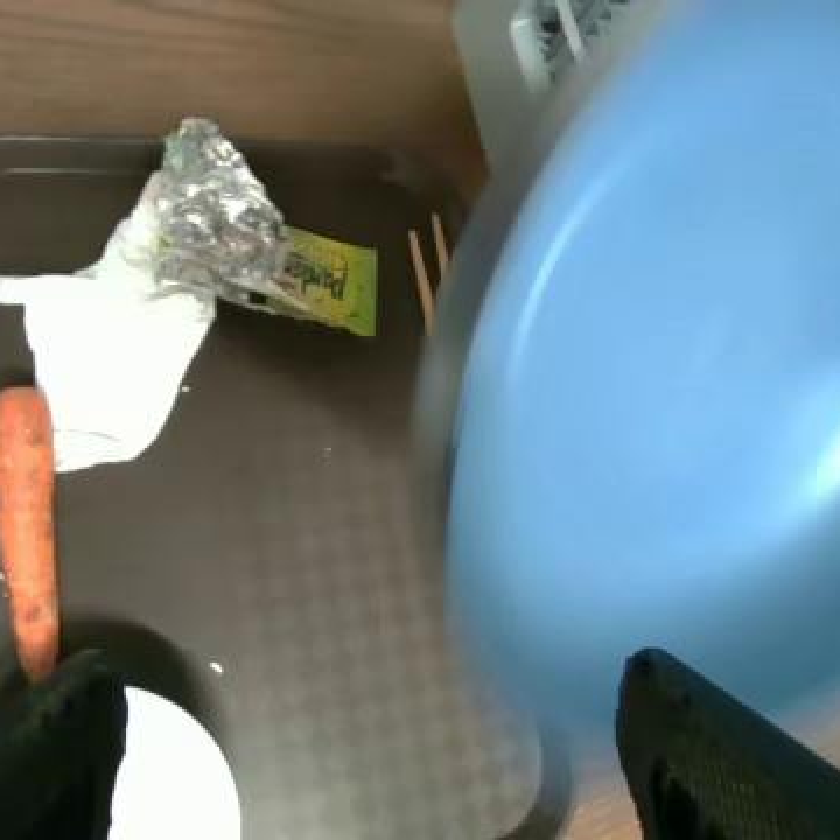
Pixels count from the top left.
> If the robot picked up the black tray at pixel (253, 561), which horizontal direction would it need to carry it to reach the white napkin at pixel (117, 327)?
left
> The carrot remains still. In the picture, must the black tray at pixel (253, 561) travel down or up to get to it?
up
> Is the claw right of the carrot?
Yes
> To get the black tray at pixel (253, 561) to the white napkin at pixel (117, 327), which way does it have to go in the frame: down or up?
up
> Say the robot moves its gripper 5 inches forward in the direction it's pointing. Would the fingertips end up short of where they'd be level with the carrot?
Yes
